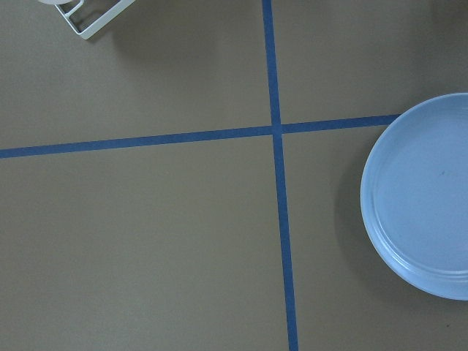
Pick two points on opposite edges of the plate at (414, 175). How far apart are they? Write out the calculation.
Actual size ≈ 17.5 cm
Opposite edges: (414, 107), (414, 285)
Apparent size = 285 - 107 = 178 px
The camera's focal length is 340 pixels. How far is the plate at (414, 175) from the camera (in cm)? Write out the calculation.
Depth = focal length · actual size / apparent size = 340 · 17.5 / 178 = 33.4 cm
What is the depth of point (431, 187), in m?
0.347
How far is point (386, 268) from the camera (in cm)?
34.9
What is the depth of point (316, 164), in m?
0.357
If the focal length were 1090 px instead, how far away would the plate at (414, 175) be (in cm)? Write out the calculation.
Depth = focal length · actual size / apparent size = 1090 · 17.5 / 178 = 107.2 cm
